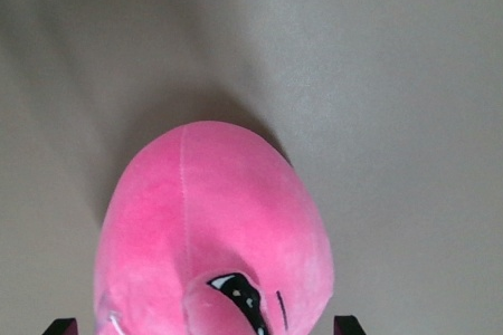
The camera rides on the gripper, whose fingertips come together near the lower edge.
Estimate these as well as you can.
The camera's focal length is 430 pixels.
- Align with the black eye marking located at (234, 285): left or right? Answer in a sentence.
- The black eye marking located at (234, 285) lies to the gripper's right.
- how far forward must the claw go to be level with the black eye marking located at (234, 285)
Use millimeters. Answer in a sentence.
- For the fingertips to be even with the black eye marking located at (234, 285), the arm must advance 40 mm.
